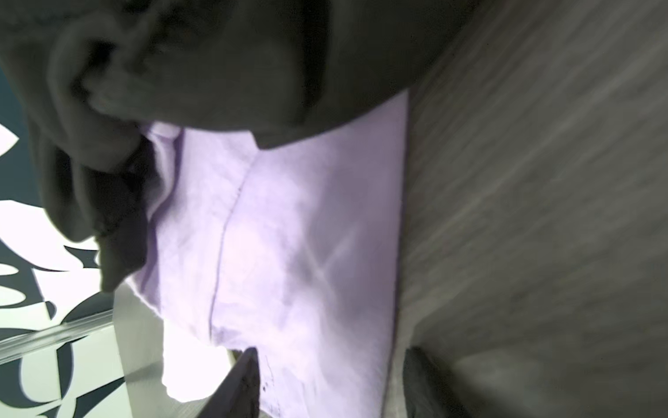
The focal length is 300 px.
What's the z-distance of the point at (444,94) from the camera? 7.7 cm
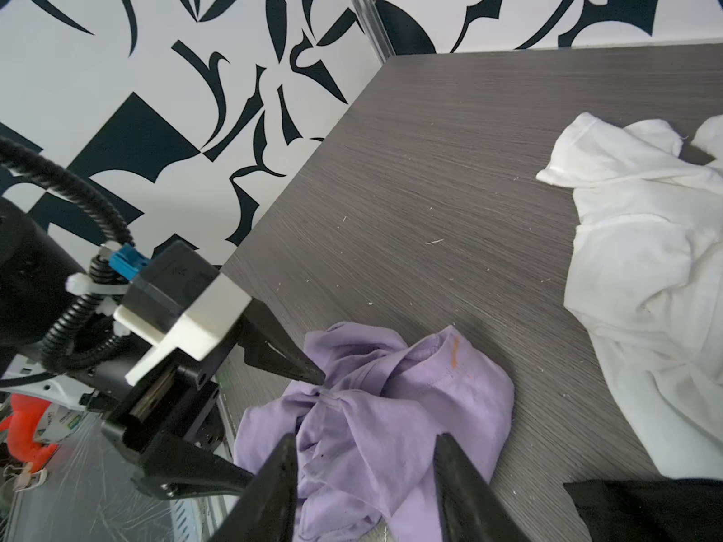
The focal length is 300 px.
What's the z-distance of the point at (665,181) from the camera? 26.0 cm
